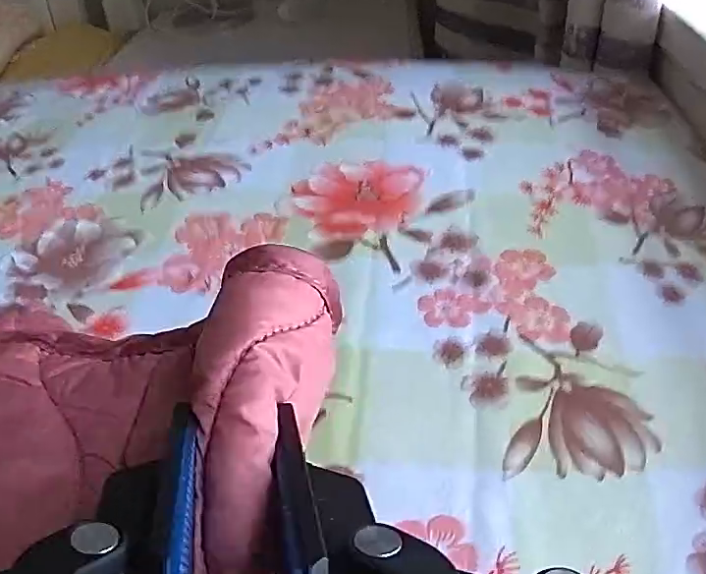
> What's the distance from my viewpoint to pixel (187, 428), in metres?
Approx. 0.104 metres
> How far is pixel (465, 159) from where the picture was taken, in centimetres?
Approx. 34.1 centimetres
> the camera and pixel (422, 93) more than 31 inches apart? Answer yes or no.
No
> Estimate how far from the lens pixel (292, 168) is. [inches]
Approx. 13.6 inches
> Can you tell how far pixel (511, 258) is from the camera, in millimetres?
Approx. 279 millimetres
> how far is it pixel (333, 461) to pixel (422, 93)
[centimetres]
Approx. 28.3 centimetres
